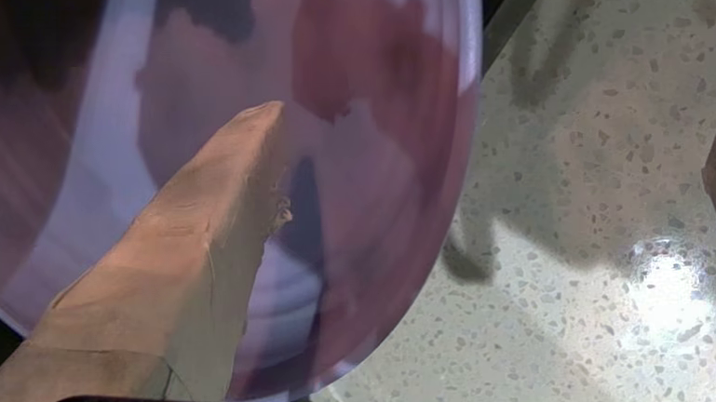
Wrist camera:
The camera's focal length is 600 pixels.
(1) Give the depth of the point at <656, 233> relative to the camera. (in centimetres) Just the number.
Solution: 17.3
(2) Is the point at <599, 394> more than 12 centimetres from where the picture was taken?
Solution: Yep.
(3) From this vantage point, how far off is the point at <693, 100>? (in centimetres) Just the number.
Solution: 15.4
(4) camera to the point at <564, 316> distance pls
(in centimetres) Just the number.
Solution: 19.9
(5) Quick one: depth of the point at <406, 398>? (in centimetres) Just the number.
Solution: 24.7
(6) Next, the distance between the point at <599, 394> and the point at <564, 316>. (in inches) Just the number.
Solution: 1.2
